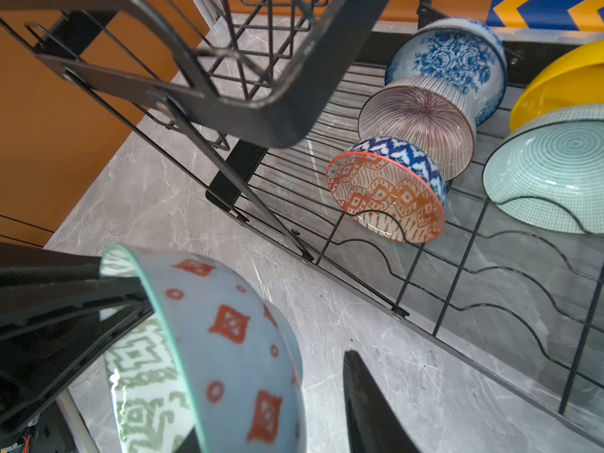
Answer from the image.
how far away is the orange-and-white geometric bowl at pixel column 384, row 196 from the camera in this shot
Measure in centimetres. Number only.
29.0
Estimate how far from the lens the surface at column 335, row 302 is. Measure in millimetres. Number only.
289
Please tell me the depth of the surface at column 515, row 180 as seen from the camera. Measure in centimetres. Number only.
24.8
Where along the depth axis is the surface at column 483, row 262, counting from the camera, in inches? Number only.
10.0
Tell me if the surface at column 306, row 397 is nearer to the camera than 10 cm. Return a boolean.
false
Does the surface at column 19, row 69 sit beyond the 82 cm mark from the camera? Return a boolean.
false
